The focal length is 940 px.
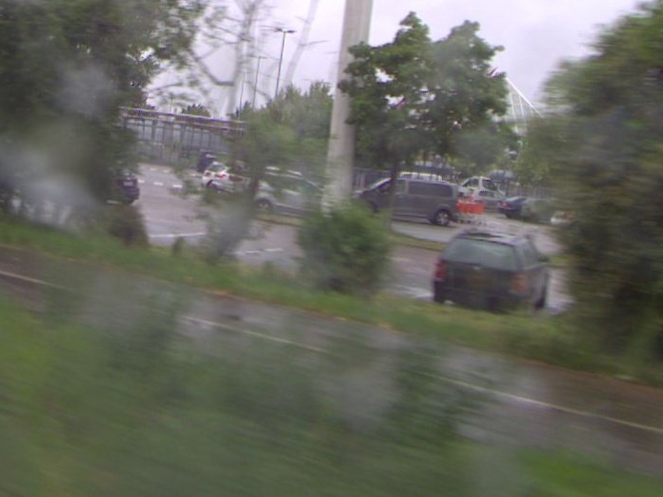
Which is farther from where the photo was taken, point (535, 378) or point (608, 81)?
point (608, 81)

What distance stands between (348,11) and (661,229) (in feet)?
75.3

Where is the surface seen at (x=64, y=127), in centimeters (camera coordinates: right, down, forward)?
(-406, -177, 1379)

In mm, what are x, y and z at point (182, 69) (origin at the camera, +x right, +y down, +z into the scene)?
(-2171, -2514, 13454)

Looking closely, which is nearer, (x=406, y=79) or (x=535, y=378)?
(x=535, y=378)

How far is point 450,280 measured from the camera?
17275 mm

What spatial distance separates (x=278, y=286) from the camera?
35.8 ft

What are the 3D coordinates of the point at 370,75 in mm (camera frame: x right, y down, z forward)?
(1166, -5258, 29896)

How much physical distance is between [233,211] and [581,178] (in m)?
4.54

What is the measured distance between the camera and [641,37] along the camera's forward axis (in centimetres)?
967

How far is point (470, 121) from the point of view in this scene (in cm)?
3052

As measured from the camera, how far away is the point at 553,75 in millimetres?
10880

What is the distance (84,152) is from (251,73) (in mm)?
4464

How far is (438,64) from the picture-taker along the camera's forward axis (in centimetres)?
2948

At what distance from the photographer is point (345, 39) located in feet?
103

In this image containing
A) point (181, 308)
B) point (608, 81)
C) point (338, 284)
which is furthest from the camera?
point (338, 284)

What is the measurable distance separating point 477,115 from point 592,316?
2126 cm

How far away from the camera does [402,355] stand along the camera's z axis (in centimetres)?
834

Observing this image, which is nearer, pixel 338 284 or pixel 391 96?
pixel 338 284

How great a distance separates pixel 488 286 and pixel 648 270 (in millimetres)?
6504

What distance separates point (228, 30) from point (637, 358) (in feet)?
21.9

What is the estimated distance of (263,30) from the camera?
13.5m

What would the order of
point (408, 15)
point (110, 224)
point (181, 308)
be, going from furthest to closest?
point (408, 15) > point (110, 224) > point (181, 308)
